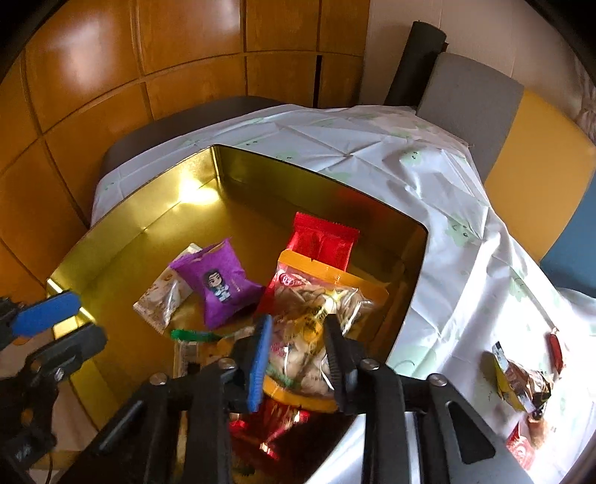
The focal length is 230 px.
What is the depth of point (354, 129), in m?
0.41
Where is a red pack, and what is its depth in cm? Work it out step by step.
Pixel: (324, 238)
Edge pixels: (293, 231), (351, 250)
Span in the image = sqrt((351 - 293)^2 + (250 - 231)^2) = 61 px
True span: about 5.5 cm
Depth = focal length * true span / span in the image = 230 * 5.5 / 61 = 20.7 cm
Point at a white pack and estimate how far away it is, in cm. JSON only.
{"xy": [160, 298], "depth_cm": 16.5}
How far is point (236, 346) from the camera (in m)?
0.09
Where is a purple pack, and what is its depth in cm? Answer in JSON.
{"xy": [220, 283], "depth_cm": 15.9}
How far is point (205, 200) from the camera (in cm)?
26.3
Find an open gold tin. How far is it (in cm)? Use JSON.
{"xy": [224, 149], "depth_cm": 25.8}
